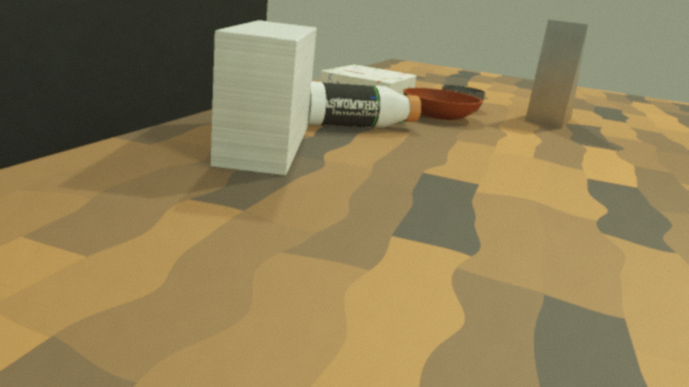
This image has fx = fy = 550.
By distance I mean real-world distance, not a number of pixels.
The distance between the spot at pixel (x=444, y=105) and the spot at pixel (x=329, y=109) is 170 millimeters.
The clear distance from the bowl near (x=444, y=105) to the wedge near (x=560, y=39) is 77 millimeters.
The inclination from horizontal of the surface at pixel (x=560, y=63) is 90°.
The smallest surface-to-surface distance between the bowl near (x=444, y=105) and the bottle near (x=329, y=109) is 44 millimeters.
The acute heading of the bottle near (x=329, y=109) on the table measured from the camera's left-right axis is 18°.
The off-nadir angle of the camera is 70°.
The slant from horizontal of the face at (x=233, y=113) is 90°.
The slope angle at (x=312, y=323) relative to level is 0°.
